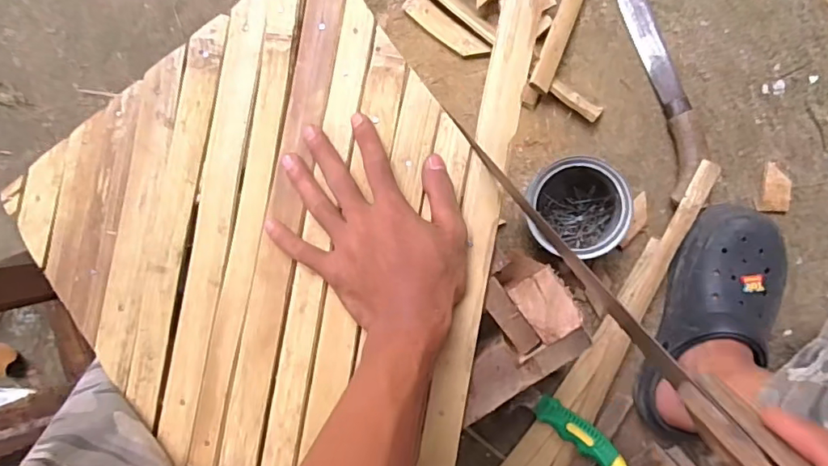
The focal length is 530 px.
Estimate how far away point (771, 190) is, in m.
0.627
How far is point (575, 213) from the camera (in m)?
0.559
